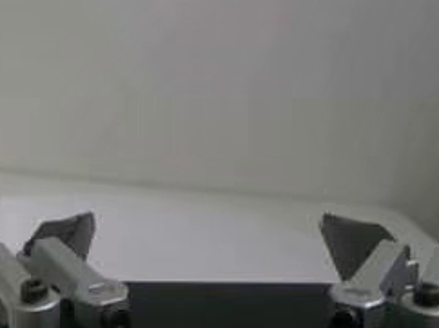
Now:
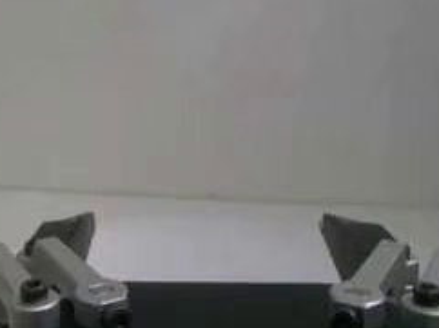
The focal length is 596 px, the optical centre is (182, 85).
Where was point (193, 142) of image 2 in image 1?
[131, 126]
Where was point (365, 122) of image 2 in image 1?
[304, 115]
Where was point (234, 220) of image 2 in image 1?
[165, 204]
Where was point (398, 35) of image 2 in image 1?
[340, 29]
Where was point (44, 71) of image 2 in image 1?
out of view
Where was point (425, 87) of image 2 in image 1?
[365, 83]
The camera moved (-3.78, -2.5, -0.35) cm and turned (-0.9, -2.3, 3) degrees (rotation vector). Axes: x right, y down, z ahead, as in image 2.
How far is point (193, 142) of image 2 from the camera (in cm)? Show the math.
Same point in image 1: (131, 126)
Lens distortion: small
Without the rotation = (131, 126) rotated by (0.9, 2.3, -3) degrees = (157, 118)
Disparity in x = 157 − 193 = -36 px
Pixels from centre = 157 − 182 = -25 px
Depth = (focal length × move right − pixels from centre × move ahead) / disparity = (596 × (-3.78) − (-25) × (-0.35)) / (-36) = (-2252.88 − 8.75) / (-36) = -2261.63 / (-36) = 62.8 cm
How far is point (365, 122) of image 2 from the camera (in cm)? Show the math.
Same point in image 1: (304, 115)
Lens distortion: small
Without the rotation = (304, 115) rotated by (0.9, 2.3, -3) degrees = (330, 99)
Disparity in x = 330 − 365 = -35 px
Pixels from centre = 330 − 182 = 148 px
Depth = (focal length × move right − pixels from centre × move ahead) / disparity = (596 × (-3.78) − 148 × (-0.35)) / (-35) = (-2252.88 − (-51.8)) / (-35) = -2201.08 / (-35) = 62.9 cm
